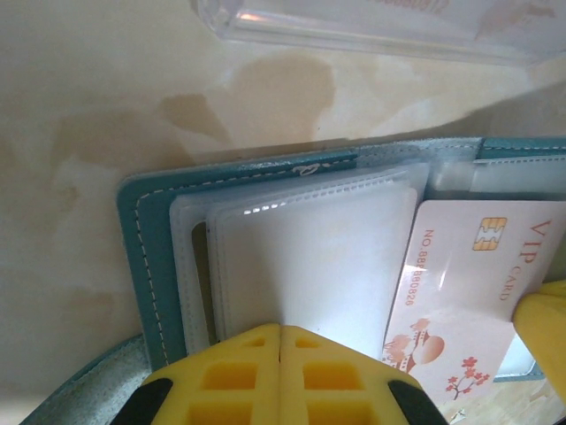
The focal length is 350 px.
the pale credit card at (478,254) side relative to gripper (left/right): right
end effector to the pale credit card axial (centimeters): 2.2
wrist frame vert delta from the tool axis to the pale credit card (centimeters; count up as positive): 1.4
